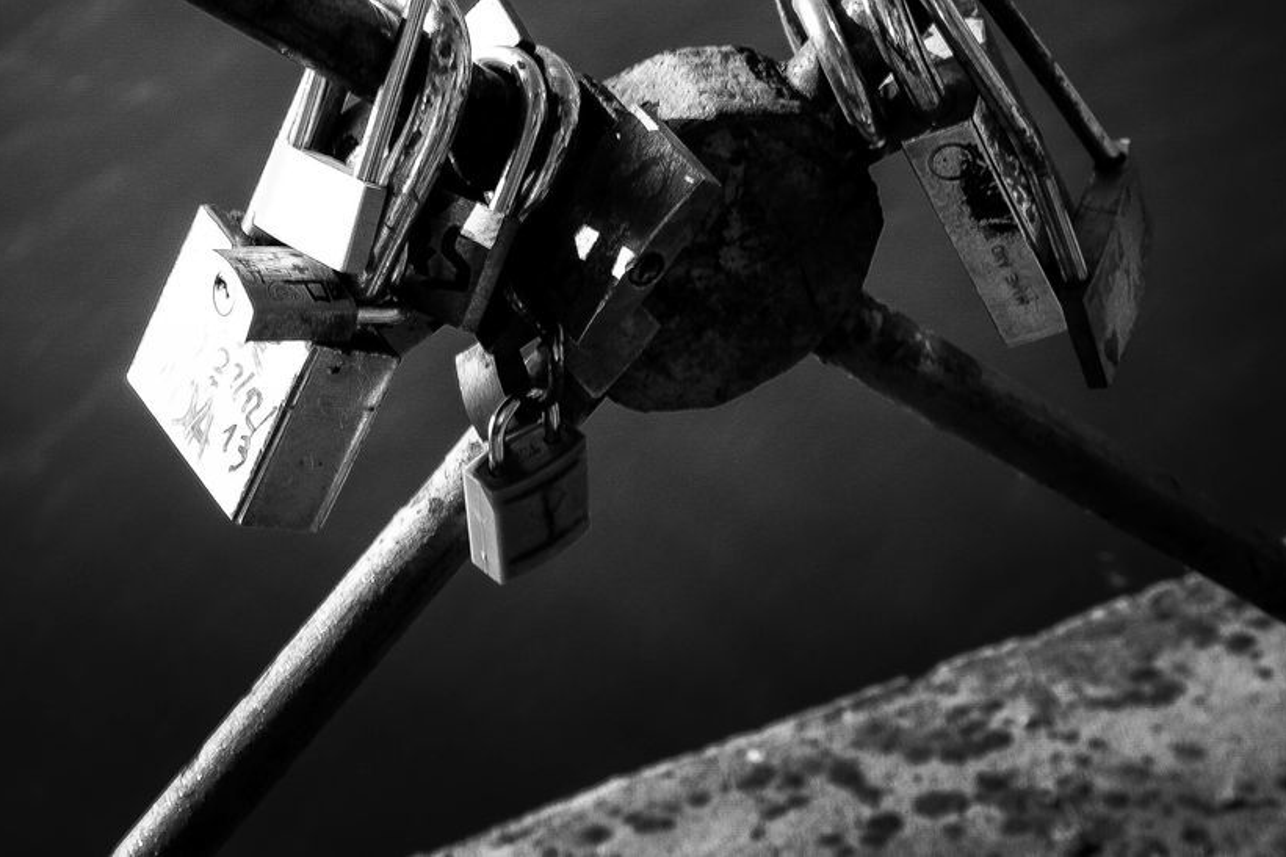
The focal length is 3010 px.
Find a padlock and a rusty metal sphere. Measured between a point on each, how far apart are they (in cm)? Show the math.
Padlock: pixel (288, 387), depth ≈ 50.5 cm
Rusty metal sphere: pixel (754, 231), depth ≈ 52.2 cm
Difference in the image plane ≈ 8.3 cm
Depth difference = 52.2 - 50.5 = 1.7 cm
Distance = √(difference in the image plane² + depth difference²) = √(8.3² + 1.7²) = 8.5 cm
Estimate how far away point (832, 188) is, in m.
0.529
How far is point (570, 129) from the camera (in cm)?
48.7
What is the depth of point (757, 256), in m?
0.522
